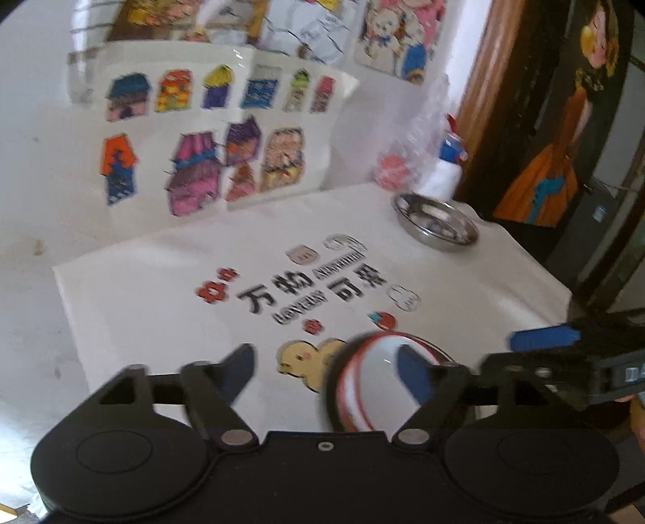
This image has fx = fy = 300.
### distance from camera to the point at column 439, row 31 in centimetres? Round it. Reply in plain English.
46 centimeters, roughly.

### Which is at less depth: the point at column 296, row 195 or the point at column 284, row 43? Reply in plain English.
Closer: the point at column 284, row 43

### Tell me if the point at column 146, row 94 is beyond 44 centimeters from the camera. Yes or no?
no

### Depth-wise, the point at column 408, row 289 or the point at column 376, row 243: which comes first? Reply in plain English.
The point at column 408, row 289, it seems.

